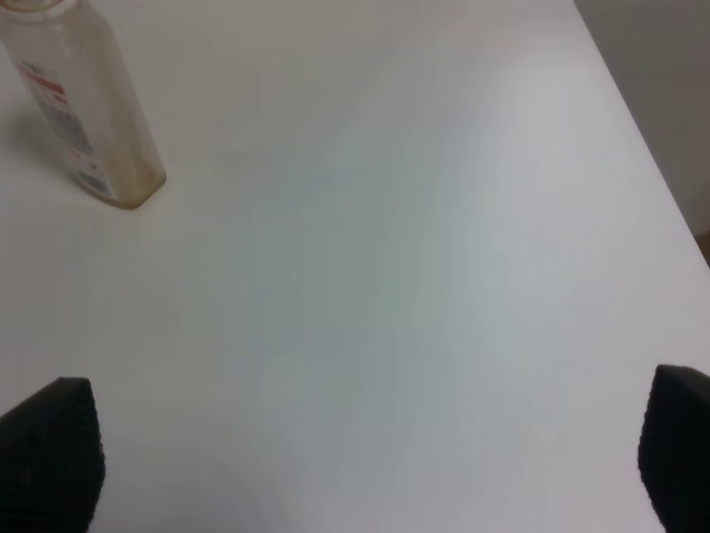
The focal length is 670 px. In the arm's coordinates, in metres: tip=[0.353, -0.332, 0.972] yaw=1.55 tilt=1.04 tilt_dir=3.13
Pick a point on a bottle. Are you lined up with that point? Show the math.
Bottle: at (83, 111)
Where the gripper would land if it went straight down: below the image
Error right in the image ≈ -0.150 m
Error up in the image ≈ 0.237 m
Image right, in the arm's axes = (cos(yaw), sin(yaw)) = (cos(1.55), sin(1.55)) = (0.021, 1.000)
Image up, in the arm's axes = (-sin(yaw), cos(yaw)) = (-1.000, 0.021)
Move = error right × image right + error up × image up = -0.150 × (0.021, 1.000) + 0.237 × (-1.000, 0.021) = (-0.240, -0.145) m
Target = tip + move = (0.353, -0.332) + (-0.240, -0.145) = (0.113, -0.477) m
Distance to move = √((-0.240)² + (-0.145)²) = 0.280 m
Lined up (within 0.02 m)? 0.280 ≥ 0.02, so no
